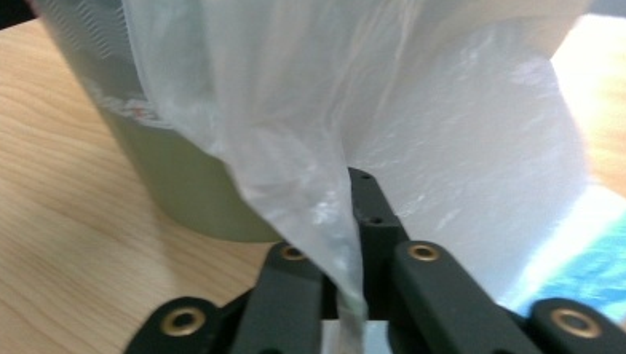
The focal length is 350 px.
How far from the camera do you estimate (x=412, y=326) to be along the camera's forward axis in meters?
0.063

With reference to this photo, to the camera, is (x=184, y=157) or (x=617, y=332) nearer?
(x=617, y=332)

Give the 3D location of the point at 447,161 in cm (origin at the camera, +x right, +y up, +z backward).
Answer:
(7.8, 0.9, -20.2)

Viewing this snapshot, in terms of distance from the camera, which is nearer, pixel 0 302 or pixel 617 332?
pixel 617 332

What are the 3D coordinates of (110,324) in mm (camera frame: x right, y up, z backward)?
(-88, -64, -149)

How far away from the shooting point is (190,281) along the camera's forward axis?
0.540ft

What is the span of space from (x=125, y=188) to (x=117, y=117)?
3.57 inches

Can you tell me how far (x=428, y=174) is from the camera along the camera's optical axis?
195mm

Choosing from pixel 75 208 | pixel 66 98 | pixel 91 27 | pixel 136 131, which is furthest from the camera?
pixel 66 98

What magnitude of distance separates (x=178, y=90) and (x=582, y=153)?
245 mm

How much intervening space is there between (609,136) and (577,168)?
6.5cm

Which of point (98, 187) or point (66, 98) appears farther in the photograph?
point (66, 98)

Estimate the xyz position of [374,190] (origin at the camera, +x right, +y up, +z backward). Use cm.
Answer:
(1.7, -0.4, -9.4)

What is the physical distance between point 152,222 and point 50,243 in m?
0.052

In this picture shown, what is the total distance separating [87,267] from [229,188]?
87 mm

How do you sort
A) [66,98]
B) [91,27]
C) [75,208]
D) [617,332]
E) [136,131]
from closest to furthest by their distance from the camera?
1. [617,332]
2. [91,27]
3. [136,131]
4. [75,208]
5. [66,98]

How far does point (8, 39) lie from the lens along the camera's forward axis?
0.378 metres

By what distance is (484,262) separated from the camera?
166mm

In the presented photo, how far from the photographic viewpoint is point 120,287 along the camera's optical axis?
16.2cm

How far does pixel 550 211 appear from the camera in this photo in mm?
186

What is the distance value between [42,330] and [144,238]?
0.184 ft

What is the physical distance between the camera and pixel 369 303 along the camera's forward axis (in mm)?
78

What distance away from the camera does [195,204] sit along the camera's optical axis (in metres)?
0.164
